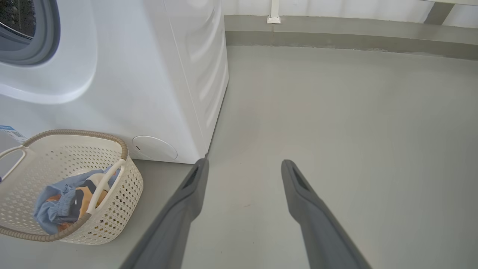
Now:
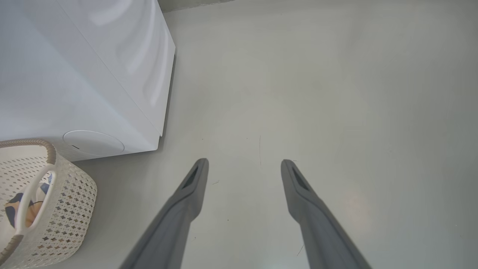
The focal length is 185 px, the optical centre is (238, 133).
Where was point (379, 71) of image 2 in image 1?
[414, 137]
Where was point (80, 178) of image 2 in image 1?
[136, 175]
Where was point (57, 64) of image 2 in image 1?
[163, 89]
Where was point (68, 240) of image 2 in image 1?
[114, 227]
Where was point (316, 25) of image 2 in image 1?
[358, 81]
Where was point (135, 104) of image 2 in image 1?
[198, 124]
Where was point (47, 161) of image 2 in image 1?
[121, 157]
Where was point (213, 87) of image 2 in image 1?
[256, 120]
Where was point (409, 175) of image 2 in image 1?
[431, 243]
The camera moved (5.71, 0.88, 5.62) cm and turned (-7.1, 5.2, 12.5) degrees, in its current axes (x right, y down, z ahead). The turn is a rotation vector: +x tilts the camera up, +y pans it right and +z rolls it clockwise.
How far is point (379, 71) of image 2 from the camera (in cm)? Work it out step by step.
Same point in image 1: (414, 137)
Lens distortion: too large to triangulate
Depth by eye ~ 47.2 cm
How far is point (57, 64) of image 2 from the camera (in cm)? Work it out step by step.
Same point in image 1: (163, 89)
Lens distortion: too large to triangulate
Depth by eye ~ 20.8 cm
